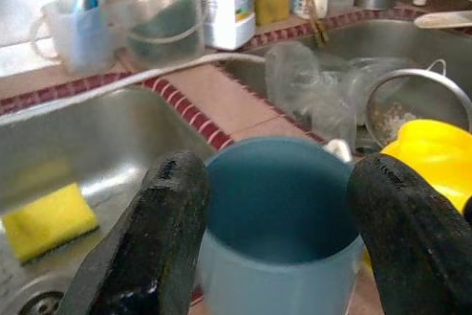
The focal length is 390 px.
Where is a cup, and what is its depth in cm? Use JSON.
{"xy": [81, 37], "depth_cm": 46.2}
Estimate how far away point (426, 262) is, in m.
0.066
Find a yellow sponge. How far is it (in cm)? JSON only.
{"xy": [60, 216], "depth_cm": 47.2}
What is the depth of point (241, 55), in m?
0.535
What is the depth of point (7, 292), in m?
0.424
